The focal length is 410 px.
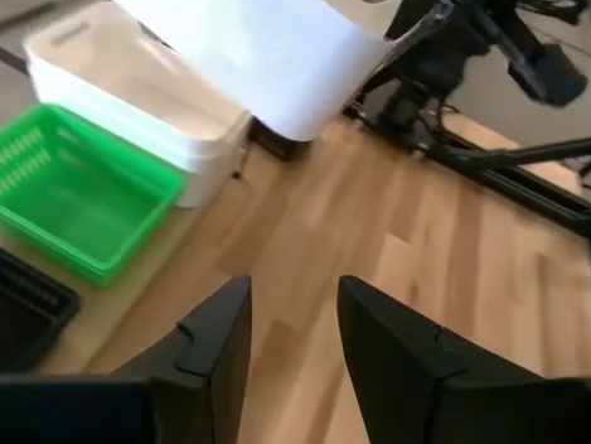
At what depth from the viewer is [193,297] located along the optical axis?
0.406m

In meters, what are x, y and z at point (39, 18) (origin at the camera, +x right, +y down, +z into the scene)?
(-1.287, -1.025, 1.947)

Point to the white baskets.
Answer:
(131, 87)

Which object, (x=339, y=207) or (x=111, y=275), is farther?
(x=339, y=207)

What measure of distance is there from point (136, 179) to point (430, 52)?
45.7cm

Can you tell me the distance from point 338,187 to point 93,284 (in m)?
0.350

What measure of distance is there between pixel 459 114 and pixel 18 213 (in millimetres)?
689

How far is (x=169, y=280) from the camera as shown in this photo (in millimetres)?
408

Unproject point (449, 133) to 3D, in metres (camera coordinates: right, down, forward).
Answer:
(0.254, -0.148, 0.699)

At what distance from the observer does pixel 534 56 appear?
0.267m

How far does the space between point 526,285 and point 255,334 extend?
39.8 centimetres

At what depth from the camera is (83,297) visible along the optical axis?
0.335 metres

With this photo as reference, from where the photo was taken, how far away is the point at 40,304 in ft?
0.988

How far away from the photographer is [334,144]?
63.5cm

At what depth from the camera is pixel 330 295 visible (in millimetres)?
463

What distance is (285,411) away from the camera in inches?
14.54

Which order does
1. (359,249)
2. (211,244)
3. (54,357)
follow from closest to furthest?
1. (54,357)
2. (211,244)
3. (359,249)

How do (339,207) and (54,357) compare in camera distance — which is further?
(339,207)
